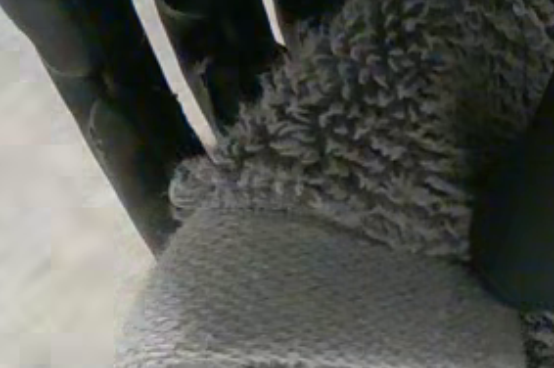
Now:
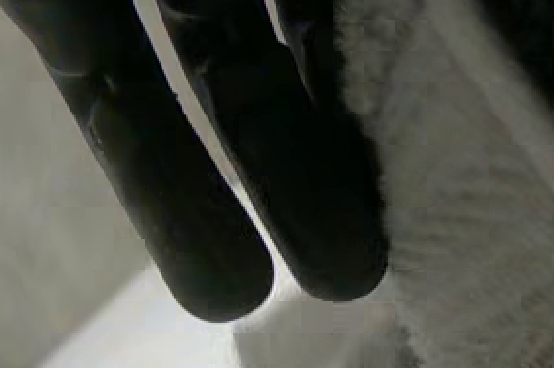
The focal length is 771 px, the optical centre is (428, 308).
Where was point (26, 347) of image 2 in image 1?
out of view
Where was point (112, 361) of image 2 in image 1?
out of view
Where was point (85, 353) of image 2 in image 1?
out of view
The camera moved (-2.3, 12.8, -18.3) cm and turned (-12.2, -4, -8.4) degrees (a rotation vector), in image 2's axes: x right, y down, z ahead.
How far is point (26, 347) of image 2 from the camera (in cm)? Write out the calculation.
In image 1: out of view, so can't triangulate
Depth ≈ 70.8 cm
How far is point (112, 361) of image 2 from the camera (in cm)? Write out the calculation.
In image 1: out of view, so can't triangulate
Depth ≈ 59.5 cm
